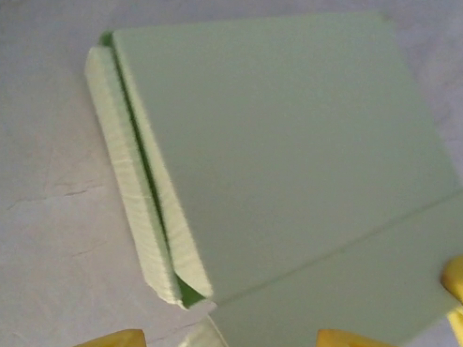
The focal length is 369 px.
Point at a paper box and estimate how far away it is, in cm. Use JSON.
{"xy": [281, 143], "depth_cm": 14.5}
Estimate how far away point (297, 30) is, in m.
0.164
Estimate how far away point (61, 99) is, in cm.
15.9
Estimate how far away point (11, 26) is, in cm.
14.8
